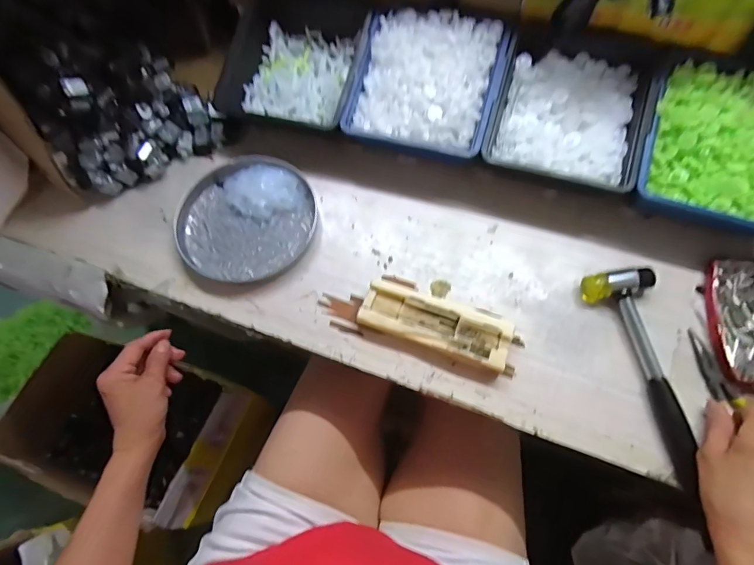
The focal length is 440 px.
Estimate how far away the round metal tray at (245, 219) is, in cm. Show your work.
Edge pixels: (174, 220), (317, 220)
Actual size ≈ 15.2 cm
Size in pixels = 317 - 174 = 143 px
Depth = focal length * actual size / size in pixels = 440 * 15.2 / 143 = 46.8 cm
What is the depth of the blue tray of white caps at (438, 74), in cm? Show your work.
Edge pixels: (450, 8), (408, 147)
Actual size ≈ 15.1 cm
Size in pixels = sqrt((450 - 408)^2 + (147 - 8)^2) = 145 px
Depth = focal length * actual size / size in pixels = 440 * 15.1 / 145 = 45.8 cm
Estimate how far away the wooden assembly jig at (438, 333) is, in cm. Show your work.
Edge pixels: (369, 288), (522, 343)
Actual size ≈ 15.1 cm
Size in pixels = sqrt((522 - 369)^2 + (343 - 288)^2) = 163 px
Depth = focal length * actual size / size in pixels = 440 * 15.1 / 163 = 40.8 cm
